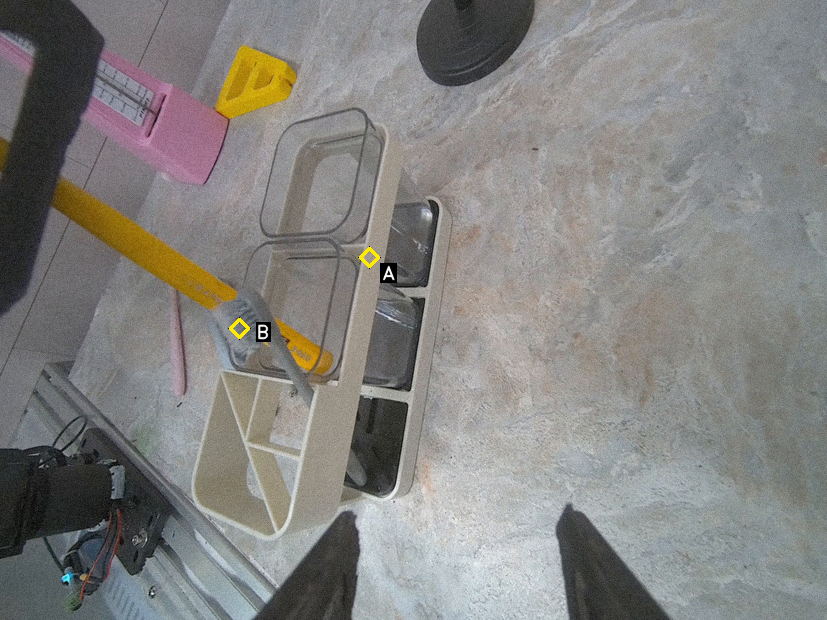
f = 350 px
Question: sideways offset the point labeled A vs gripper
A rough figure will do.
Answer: Left 6 centimetres

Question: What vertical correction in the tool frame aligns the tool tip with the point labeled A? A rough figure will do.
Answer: Up 3 centimetres

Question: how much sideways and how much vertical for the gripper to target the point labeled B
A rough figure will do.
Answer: Left 10 centimetres; up 2 centimetres

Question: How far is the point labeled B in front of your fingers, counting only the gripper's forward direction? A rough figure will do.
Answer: 8 centimetres

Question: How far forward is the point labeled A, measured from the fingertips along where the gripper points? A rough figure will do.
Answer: 14 centimetres

